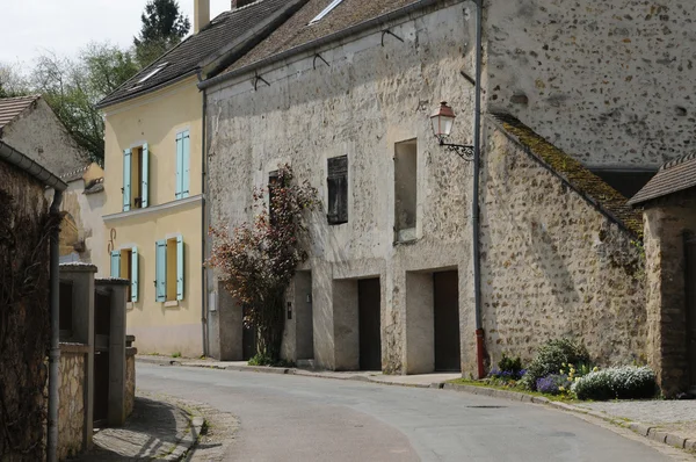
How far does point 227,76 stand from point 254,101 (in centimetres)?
104

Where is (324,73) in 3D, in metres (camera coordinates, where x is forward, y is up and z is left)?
(24.23, 3.14, 0.48)

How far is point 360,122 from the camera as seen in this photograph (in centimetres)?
2322

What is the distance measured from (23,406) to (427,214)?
42.6ft

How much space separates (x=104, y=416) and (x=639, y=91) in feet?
39.5

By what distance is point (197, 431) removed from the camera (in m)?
12.9

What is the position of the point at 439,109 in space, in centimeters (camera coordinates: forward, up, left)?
(2012, 201, -151)

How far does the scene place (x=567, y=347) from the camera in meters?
17.4

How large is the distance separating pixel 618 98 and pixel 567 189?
401cm

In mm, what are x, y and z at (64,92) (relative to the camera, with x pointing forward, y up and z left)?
(49688, 5679, 11620)

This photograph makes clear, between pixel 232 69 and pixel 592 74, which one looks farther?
pixel 232 69

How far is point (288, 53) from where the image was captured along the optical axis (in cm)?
2503

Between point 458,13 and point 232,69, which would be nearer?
point 458,13

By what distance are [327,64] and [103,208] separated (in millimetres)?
10894

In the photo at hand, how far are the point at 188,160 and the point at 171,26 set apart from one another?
35746 millimetres

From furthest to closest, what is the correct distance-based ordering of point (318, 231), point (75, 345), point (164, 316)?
point (164, 316) → point (318, 231) → point (75, 345)

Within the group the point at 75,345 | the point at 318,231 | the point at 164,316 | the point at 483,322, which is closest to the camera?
the point at 75,345

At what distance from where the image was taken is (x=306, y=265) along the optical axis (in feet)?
81.7

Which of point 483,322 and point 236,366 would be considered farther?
point 236,366

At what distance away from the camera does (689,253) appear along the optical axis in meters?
15.2

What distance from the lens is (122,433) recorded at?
12.0 meters

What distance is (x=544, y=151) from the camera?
18.4 metres

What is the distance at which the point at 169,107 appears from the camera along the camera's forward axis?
29.9 meters
